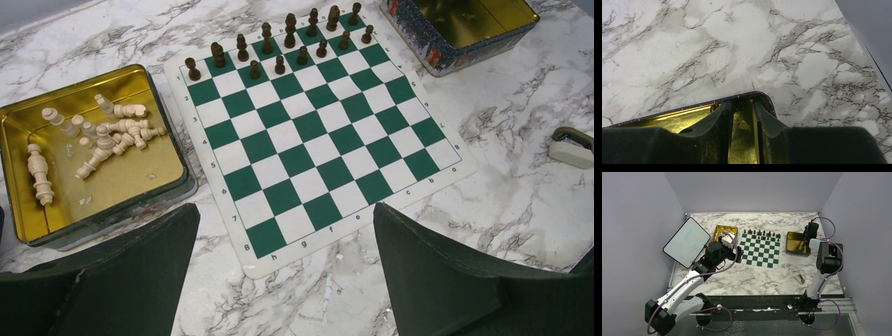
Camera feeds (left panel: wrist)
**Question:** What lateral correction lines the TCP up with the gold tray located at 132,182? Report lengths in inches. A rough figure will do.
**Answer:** left by 8 in

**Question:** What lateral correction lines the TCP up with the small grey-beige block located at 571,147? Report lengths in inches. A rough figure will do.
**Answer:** right by 15 in

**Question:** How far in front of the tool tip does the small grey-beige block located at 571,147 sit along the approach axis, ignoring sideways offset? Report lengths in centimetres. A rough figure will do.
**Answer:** 20 cm

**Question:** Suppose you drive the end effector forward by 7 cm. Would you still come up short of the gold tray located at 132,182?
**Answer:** yes

